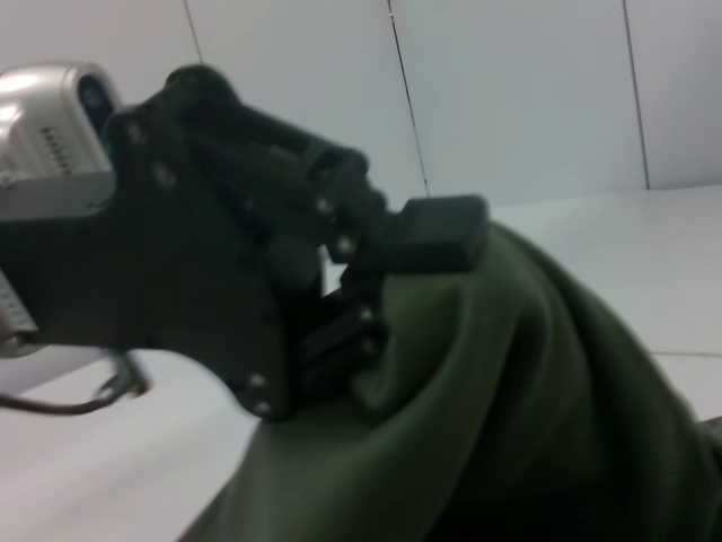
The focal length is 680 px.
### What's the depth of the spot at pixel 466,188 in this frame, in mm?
around 1235 mm

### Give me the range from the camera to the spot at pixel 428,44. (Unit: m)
around 1.184 m

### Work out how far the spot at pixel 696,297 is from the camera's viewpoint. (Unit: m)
around 0.560 m

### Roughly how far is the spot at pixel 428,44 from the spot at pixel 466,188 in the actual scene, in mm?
around 256 mm

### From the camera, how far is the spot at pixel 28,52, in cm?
around 82.3 cm

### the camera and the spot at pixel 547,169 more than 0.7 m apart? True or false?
true

